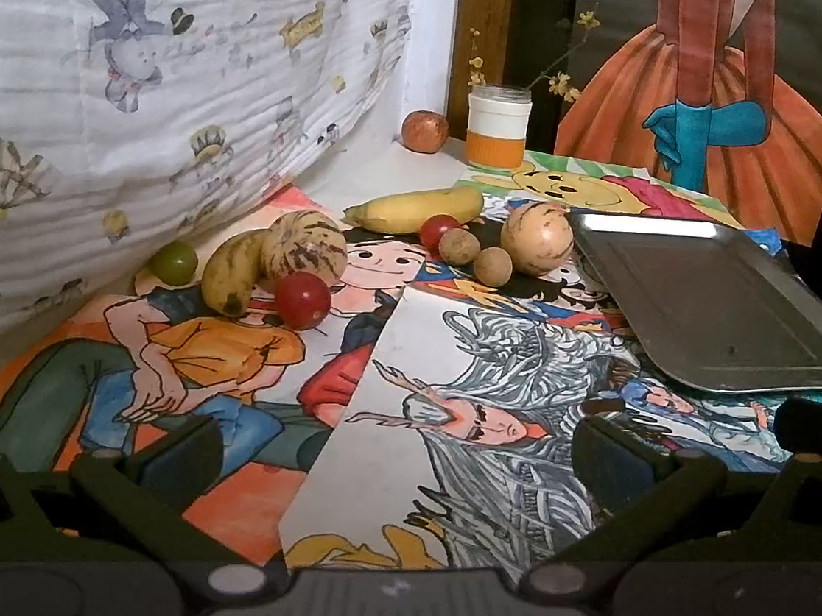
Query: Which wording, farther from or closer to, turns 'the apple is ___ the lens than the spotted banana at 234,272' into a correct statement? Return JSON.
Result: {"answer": "farther from"}
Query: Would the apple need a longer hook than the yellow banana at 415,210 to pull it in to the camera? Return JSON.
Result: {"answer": "yes"}
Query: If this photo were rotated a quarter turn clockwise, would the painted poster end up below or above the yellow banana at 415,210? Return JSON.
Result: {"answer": "below"}
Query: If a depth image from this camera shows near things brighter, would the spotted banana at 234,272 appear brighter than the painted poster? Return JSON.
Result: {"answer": "yes"}
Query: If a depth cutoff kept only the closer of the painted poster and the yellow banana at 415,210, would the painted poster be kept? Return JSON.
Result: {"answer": "no"}
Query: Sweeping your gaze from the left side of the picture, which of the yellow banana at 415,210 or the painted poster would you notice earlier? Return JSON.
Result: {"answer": "the yellow banana"}
